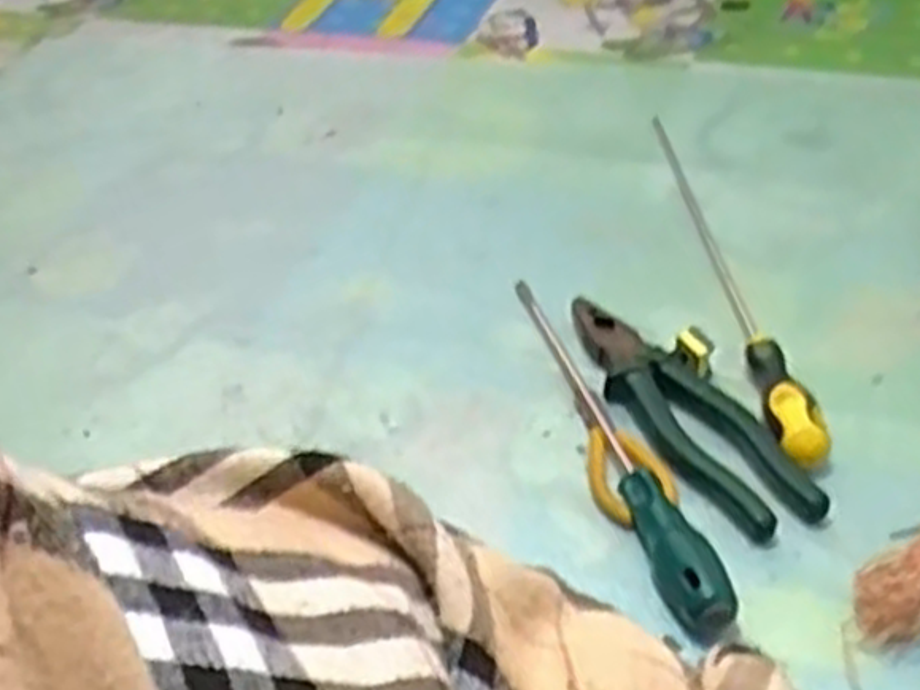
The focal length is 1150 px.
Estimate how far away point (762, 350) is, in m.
0.734
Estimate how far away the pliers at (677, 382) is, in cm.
64.0
